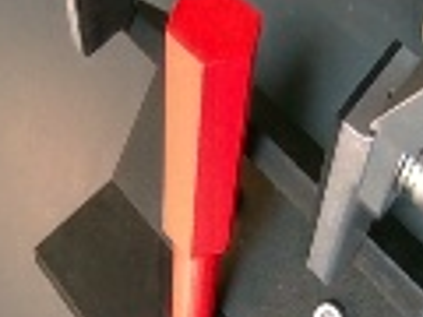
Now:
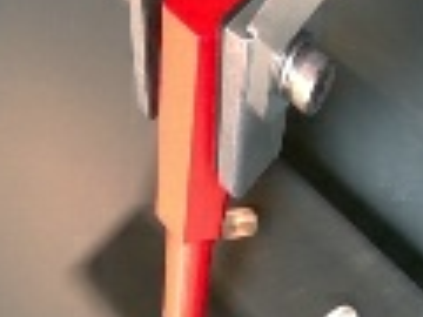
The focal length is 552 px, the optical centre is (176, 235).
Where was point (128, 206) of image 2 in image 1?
[100, 184]
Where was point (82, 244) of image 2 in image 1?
[51, 226]
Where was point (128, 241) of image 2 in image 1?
[94, 220]
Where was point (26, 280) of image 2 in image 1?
out of view
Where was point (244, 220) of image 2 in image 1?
hidden
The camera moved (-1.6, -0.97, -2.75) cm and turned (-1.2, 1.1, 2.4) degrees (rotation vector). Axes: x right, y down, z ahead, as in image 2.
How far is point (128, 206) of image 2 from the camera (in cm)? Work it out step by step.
Same point in image 1: (100, 184)
Lens distortion: small, but non-square pixels can throw off triangulation
Estimated depth ≈ 27.3 cm
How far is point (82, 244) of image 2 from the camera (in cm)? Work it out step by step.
Same point in image 1: (51, 226)
Lens distortion: small
Corrected for the turn = (51, 226) rotated by (1.2, -1.1, -2.4) degrees = (39, 220)
Disparity in x = 39 − 82 = -43 px
Pixels from centre = 39 − 176 = -137 px
Depth = (focal length × move right − pixels from centre × move ahead) / disparity = (552 × (-1.6) − (-137) × (-2.75)) / (-43) = (-883.2 − 376.75) / (-43) = -1259.95 / (-43) = 29.3 cm
